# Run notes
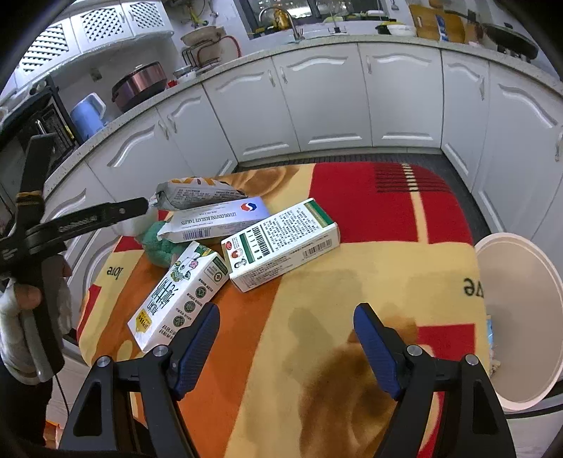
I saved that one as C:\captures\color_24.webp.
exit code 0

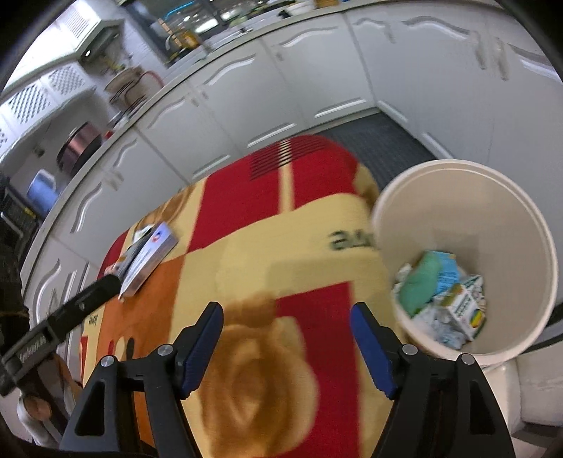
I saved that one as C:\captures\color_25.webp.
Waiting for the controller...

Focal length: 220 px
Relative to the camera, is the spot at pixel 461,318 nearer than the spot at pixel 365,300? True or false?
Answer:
False
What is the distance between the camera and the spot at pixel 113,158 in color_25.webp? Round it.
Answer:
81 cm
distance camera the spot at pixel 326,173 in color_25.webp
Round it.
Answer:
21 cm
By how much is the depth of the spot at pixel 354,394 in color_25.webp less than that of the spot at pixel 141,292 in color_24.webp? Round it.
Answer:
15 cm
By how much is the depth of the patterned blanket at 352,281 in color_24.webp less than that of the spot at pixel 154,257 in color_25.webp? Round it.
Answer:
7 cm
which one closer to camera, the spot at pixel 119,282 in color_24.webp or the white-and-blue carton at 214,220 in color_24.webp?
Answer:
The white-and-blue carton at 214,220 in color_24.webp
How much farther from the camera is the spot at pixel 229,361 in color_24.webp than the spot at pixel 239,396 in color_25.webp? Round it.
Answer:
3 cm
